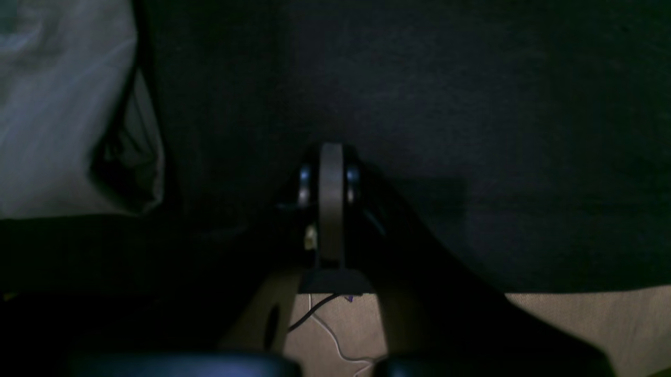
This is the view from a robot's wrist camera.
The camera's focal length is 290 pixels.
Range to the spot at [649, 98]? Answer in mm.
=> It's roughly 124 mm from the lens.
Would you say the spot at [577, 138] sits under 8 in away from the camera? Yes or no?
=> yes
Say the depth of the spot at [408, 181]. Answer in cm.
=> I'd estimate 15.0 cm.
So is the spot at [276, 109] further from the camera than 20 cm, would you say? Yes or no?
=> no
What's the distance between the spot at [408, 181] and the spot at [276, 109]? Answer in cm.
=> I'd say 7.9 cm.
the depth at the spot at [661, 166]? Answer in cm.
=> Looks like 12.9 cm.
